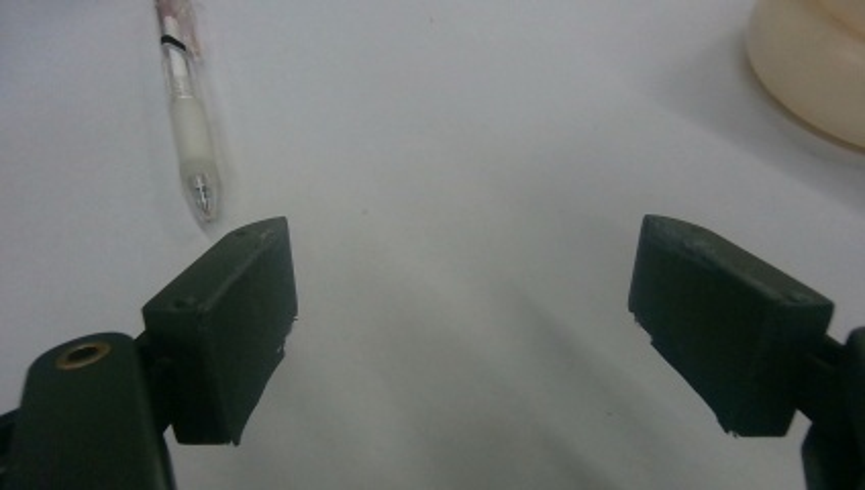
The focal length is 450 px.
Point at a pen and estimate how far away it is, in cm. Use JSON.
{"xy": [192, 137], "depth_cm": 15.8}
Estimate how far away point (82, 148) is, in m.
0.16
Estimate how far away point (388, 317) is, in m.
0.13
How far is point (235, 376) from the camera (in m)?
0.07
